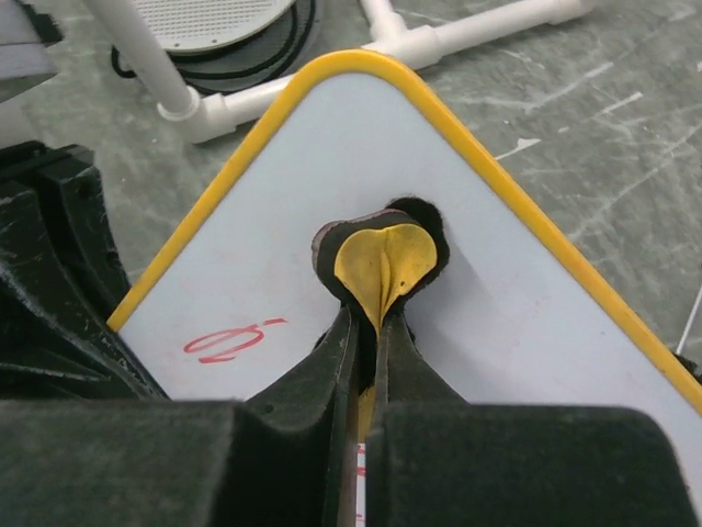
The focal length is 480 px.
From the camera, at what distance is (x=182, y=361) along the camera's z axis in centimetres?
20.1

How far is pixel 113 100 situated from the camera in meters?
0.459

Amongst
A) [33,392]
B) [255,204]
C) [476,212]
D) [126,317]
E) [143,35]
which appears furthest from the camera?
[143,35]

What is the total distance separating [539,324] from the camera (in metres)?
0.151

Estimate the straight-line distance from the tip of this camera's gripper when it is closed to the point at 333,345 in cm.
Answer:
4.2

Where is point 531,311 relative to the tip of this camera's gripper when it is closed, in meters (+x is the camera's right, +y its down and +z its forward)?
(0.051, -0.002, 0.001)

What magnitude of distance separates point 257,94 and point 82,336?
284 mm

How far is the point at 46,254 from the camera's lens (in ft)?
0.614

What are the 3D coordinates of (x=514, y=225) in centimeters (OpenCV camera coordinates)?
(5.0, -1.1, 14.0)

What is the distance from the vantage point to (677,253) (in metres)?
0.374

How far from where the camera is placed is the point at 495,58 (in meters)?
0.439

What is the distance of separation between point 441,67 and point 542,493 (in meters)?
0.463

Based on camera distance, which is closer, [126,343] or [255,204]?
[255,204]

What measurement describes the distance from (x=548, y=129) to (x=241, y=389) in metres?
0.355

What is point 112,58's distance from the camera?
46.2 cm

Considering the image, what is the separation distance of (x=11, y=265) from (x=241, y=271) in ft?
0.261

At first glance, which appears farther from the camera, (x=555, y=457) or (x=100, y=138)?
(x=100, y=138)

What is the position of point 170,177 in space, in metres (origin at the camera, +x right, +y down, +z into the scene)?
(-0.157, -0.076, 0.432)

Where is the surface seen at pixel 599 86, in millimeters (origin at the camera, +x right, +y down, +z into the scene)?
(232, -166, 422)

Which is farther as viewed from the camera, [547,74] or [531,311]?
[547,74]

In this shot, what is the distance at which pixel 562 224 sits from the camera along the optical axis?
0.389 meters

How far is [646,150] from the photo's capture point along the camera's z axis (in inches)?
15.77

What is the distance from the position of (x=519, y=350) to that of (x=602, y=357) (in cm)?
2.7

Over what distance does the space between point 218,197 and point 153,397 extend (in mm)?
101

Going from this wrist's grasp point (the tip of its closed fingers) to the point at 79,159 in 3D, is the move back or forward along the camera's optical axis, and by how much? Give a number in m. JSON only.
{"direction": "forward", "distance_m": 0.057}

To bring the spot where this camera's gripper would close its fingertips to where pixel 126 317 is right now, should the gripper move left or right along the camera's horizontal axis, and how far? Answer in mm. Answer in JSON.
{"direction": "left", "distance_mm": 97}

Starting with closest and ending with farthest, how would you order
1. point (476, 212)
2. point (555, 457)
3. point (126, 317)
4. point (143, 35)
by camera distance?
point (555, 457), point (476, 212), point (126, 317), point (143, 35)
